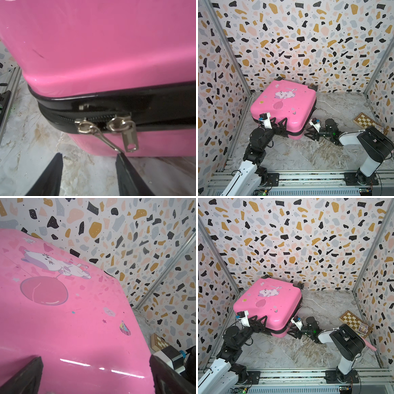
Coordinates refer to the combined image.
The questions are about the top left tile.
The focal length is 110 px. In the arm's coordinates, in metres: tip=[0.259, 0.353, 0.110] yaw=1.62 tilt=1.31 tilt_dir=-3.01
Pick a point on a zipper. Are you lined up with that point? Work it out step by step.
Zipper: at (176, 107)
Spot straight below the gripper: (111, 185)
Error right in the image ≈ 0.061 m
Error up in the image ≈ 0.007 m
Image right, in the arm's axes = (cos(yaw), sin(yaw)) = (cos(1.62), sin(1.62)) = (-0.049, 0.999)
Image up, in the arm's axes = (-sin(yaw), cos(yaw)) = (-0.999, -0.049)
Move = error right × image right + error up × image up = 0.061 × (-0.049, 0.999) + 0.007 × (-0.999, -0.049) = (-0.010, 0.061) m
Target = tip + move = (0.259, 0.353) + (-0.010, 0.061) = (0.249, 0.414) m
Length of the move = √((-0.010)² + 0.061²) = 0.062 m
Lined up (within 0.02 m)? 0.062 ≥ 0.02, so no
